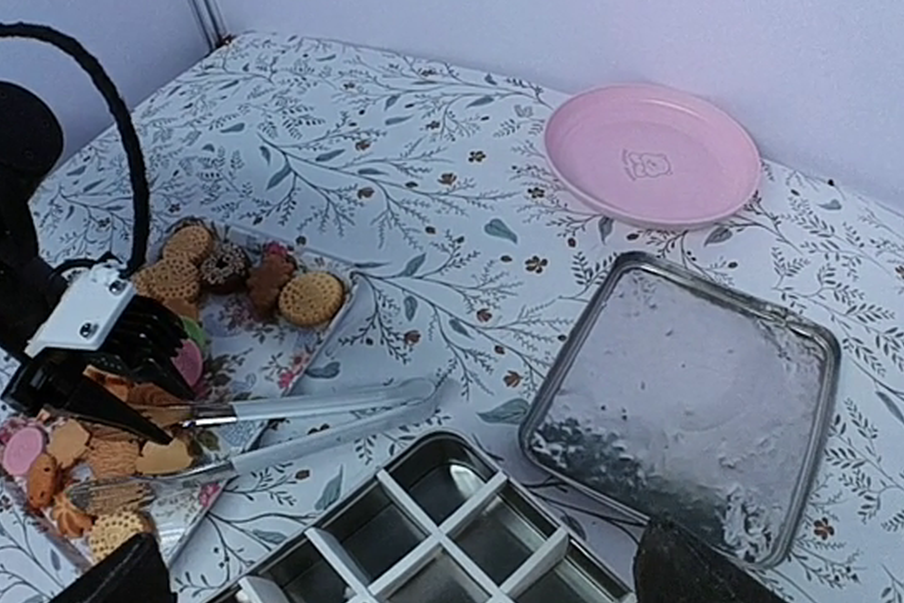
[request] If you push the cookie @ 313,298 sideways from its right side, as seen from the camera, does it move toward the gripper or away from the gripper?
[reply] away from the gripper
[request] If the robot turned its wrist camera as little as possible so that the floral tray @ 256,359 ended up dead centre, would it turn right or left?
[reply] left
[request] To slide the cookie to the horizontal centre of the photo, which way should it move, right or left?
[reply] right
